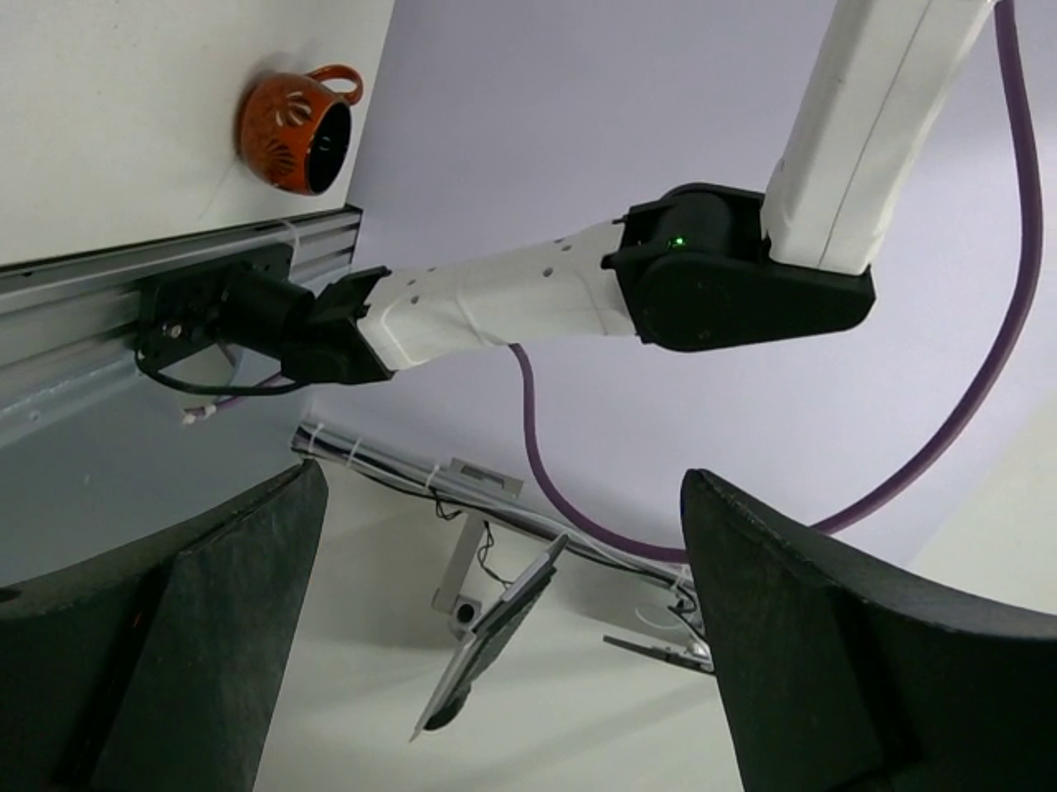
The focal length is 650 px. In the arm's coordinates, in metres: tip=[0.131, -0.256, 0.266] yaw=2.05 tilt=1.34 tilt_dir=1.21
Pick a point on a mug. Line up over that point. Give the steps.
Mug: at (294, 122)
Where the gripper would land: left of the picture
Offset right in the picture: about 0.109 m
Offset up in the picture: about -0.311 m
Picture right, in the arm's axes = (cos(yaw), sin(yaw)) = (cos(2.05), sin(2.05)) = (-0.461, 0.887)
Picture up, in the arm's axes = (-sin(yaw), cos(yaw)) = (-0.887, -0.461)
Move = offset right * picture right + offset up * picture up = 0.109 * (-0.461, 0.887) + (-0.311) * (-0.887, -0.461) = (0.226, 0.240) m
New position = tip + move = (0.131, -0.256) + (0.226, 0.240) = (0.357, -0.016) m
Length of the move = sqrt(0.226^2 + 0.240^2) = 0.330 m
Lined up already (within 0.02 m)? 0.330 >= 0.02, so no
